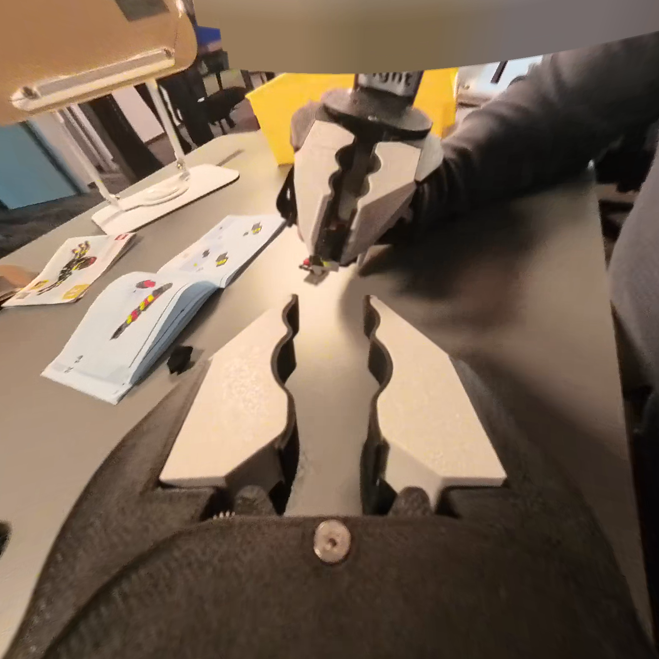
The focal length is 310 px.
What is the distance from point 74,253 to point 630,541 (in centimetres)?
57.3

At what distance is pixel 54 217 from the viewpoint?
3104 mm

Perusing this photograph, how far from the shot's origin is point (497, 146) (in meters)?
0.274

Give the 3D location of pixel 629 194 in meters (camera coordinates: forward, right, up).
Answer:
(1.260, 1.243, 0.560)

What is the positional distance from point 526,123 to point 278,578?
0.362 metres

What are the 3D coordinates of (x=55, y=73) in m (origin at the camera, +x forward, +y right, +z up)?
(0.384, -0.333, 0.311)

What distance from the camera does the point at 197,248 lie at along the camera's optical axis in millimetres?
374

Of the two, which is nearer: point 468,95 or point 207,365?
point 207,365

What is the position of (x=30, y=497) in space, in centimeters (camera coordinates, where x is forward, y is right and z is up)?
(19.2, -18.1, -10.2)

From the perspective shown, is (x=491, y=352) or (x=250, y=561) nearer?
(x=250, y=561)

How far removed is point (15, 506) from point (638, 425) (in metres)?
0.360

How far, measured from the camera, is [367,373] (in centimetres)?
20.4

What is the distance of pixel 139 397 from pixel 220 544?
21.9 centimetres

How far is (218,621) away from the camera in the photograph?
42mm

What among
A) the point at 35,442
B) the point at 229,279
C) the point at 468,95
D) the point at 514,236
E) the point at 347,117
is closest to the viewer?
the point at 347,117

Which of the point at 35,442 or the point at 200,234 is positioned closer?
the point at 35,442

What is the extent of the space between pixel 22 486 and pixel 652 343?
1.220 ft

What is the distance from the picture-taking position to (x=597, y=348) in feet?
0.592

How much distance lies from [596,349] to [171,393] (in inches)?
8.74

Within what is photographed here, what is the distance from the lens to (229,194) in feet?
1.590

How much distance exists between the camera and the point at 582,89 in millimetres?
252

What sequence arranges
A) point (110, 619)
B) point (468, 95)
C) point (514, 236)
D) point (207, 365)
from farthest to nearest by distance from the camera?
1. point (468, 95)
2. point (514, 236)
3. point (207, 365)
4. point (110, 619)

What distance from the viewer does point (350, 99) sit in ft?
0.651
